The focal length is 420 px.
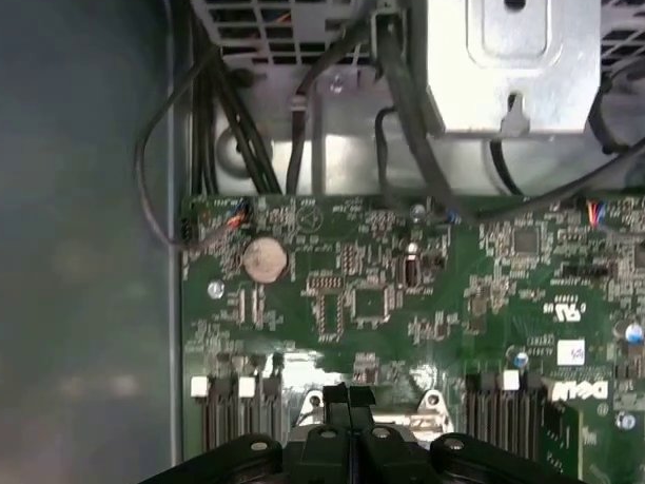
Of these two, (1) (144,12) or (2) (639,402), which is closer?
(1) (144,12)

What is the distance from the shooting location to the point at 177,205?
194 mm

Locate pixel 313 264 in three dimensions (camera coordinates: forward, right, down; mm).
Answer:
(197, -4, 10)

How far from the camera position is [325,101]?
21.0 centimetres

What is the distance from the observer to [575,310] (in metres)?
0.198

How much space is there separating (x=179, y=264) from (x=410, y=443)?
133 mm

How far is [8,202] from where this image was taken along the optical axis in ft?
0.294

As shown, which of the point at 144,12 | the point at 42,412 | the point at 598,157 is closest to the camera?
the point at 42,412

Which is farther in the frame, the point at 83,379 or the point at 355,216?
the point at 355,216

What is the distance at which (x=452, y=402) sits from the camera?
7.80 inches

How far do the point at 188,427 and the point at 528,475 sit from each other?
0.511ft

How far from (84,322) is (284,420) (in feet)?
0.362

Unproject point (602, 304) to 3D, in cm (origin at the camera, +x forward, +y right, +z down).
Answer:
(19.8, 13.5, 3.0)

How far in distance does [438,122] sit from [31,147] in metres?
0.103

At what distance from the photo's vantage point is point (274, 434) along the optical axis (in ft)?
0.641

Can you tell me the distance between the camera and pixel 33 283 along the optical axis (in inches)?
3.84

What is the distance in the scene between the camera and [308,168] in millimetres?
212

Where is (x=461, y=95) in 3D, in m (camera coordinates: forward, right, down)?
(0.114, 0.038, -0.040)

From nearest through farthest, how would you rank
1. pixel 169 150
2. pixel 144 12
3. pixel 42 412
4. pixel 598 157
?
pixel 42 412 → pixel 144 12 → pixel 169 150 → pixel 598 157

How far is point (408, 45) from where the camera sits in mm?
128

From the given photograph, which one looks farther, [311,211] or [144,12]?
[311,211]

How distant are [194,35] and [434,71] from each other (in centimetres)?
12.2
